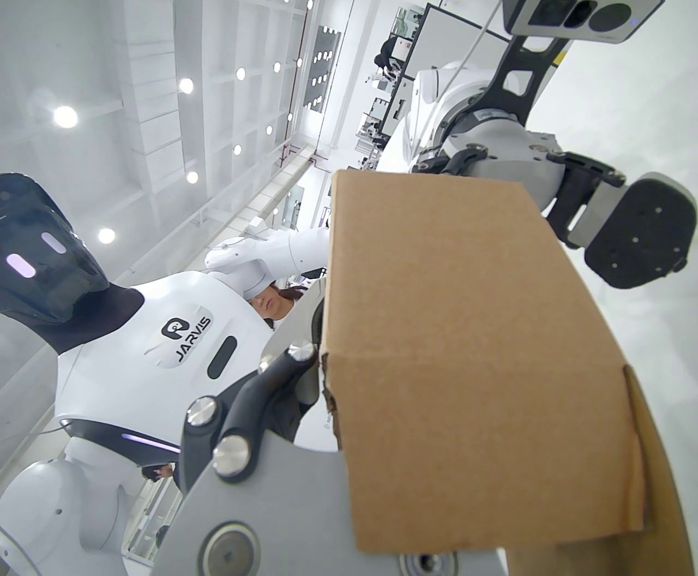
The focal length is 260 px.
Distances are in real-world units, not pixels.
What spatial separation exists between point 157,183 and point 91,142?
1.03 metres

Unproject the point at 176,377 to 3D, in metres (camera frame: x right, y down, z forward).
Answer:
(-0.219, 0.137, 0.324)

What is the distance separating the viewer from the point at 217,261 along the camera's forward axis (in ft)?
1.78

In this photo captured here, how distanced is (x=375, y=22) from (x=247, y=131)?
3.32 metres

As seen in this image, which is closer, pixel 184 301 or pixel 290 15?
pixel 184 301

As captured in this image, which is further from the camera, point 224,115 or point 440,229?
point 224,115

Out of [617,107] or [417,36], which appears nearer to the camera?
[617,107]

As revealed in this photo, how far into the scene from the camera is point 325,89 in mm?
5949

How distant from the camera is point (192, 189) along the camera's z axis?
190.68 inches

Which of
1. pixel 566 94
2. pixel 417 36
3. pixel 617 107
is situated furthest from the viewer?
pixel 417 36

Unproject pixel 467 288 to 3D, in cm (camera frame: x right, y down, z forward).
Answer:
(3.3, 0.5, 7.0)

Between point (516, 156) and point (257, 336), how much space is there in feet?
1.38

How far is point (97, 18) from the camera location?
9.119 feet

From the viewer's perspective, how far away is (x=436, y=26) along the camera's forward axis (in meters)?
1.16

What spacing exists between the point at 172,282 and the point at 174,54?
524.7cm

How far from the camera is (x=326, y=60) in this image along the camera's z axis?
18.447 ft

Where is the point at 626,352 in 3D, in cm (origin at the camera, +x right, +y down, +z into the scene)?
(26.6, 7.8, 22.3)

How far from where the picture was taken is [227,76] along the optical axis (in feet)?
14.46

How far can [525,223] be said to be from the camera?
0.294 ft

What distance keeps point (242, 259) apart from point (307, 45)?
279.30 inches

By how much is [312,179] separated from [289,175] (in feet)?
1.88

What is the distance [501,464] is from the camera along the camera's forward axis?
50 millimetres

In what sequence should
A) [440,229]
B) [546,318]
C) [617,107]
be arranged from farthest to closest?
1. [617,107]
2. [440,229]
3. [546,318]
